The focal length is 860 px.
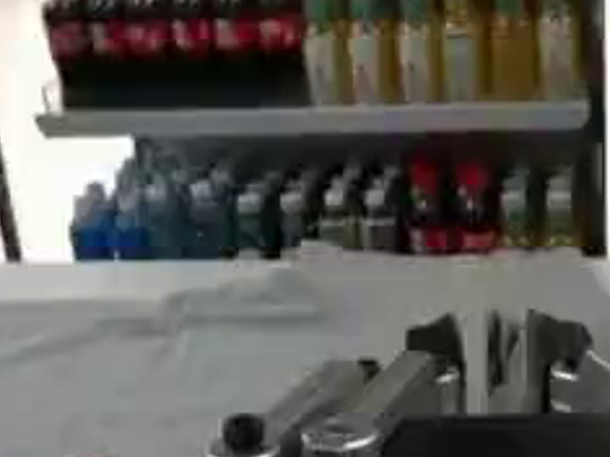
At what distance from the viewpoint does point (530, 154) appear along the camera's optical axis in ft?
4.577

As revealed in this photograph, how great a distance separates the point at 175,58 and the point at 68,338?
967mm

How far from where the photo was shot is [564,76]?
1.208m

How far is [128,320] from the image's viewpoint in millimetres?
520

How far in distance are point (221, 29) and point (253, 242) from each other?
34.6 cm

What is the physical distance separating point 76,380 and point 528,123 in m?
0.913

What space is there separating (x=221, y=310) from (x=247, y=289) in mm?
30

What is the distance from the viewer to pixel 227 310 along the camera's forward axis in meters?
0.516

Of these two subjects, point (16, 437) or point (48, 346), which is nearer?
point (16, 437)

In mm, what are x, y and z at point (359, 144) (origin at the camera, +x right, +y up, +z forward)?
(101, 152, 1558)

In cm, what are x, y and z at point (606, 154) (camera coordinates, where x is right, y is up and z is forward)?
(41.2, 10.0, 112.8)

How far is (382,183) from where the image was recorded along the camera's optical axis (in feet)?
4.644

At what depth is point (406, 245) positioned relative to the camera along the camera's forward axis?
1.380 metres

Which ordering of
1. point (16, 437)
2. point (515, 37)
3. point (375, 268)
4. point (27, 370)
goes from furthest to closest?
point (515, 37)
point (375, 268)
point (27, 370)
point (16, 437)

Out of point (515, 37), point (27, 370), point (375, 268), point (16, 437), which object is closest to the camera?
point (16, 437)

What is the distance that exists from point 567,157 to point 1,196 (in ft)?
2.969

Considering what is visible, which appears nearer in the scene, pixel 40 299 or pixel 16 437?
pixel 16 437

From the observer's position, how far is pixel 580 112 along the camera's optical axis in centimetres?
120.3

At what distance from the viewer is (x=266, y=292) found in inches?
21.02

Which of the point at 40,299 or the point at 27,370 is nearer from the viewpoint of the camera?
the point at 27,370

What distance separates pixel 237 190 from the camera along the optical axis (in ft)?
4.922

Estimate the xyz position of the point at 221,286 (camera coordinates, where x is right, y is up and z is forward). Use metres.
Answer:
(-0.048, -0.035, 0.548)

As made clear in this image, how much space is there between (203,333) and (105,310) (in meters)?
0.076
